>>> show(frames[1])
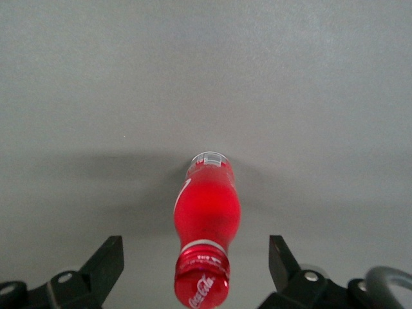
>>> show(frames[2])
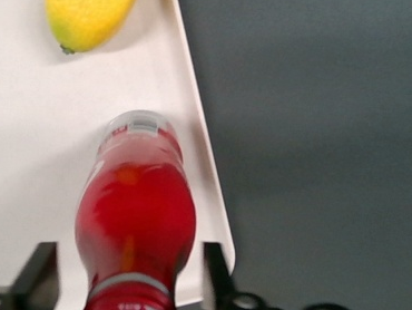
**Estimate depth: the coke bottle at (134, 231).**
6.1 inches.

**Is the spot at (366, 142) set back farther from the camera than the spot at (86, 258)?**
Yes.

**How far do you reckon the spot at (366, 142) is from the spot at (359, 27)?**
3.1 inches.

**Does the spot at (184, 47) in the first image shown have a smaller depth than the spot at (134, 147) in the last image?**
No.

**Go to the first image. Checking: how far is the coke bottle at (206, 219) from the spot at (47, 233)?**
10.8 inches.

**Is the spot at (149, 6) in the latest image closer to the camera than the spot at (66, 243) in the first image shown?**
Yes.

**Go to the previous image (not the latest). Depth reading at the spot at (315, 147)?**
11.4 inches.

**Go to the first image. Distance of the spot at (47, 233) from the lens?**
12.5 inches.

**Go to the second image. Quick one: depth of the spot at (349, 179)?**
12.7 inches.

